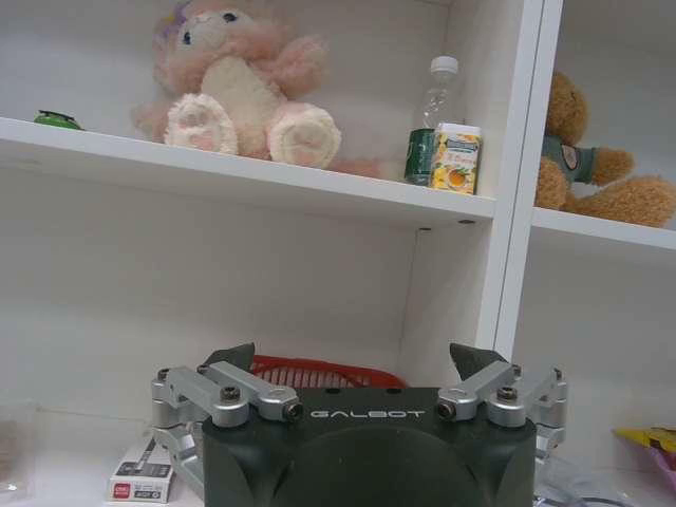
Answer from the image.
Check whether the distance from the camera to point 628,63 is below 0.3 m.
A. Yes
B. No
B
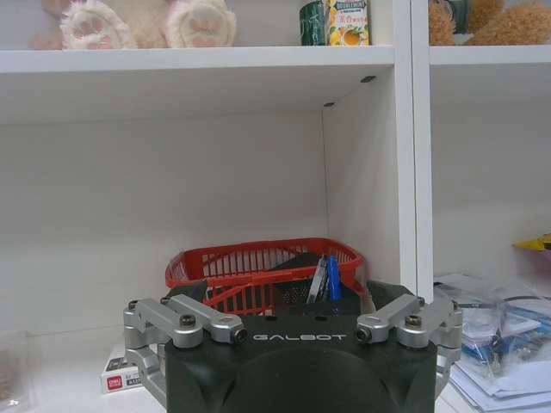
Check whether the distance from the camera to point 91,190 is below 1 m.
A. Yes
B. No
A
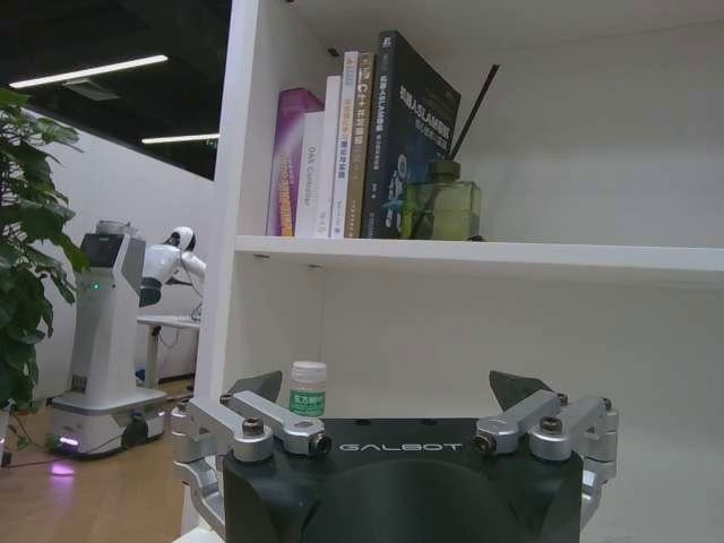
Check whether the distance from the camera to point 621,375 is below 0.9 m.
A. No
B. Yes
B
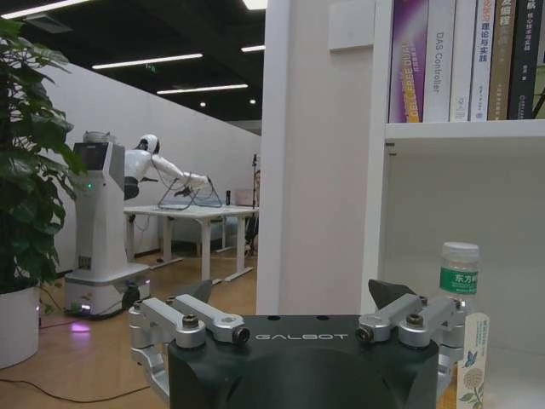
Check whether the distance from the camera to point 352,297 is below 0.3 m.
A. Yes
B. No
B
